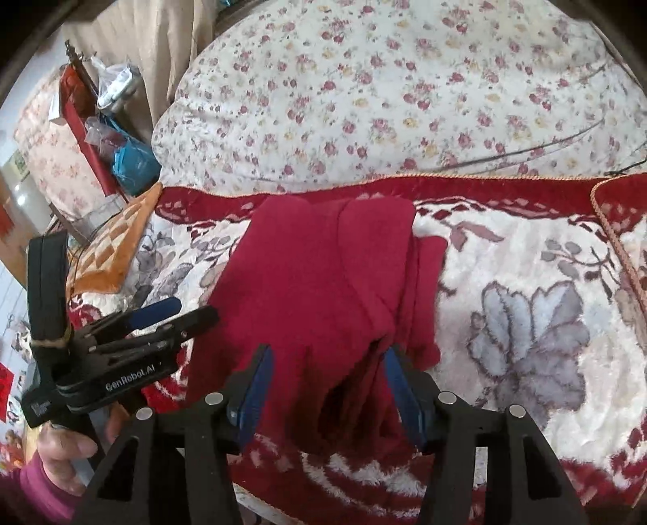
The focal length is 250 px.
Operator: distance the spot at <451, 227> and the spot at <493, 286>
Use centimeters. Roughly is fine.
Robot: 10
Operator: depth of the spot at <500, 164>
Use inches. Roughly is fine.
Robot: 13
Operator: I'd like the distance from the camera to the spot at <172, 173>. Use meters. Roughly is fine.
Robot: 0.71
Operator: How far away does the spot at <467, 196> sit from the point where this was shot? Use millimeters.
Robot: 319
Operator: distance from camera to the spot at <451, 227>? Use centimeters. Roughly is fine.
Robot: 27
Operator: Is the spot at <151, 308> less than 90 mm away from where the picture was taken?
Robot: nope
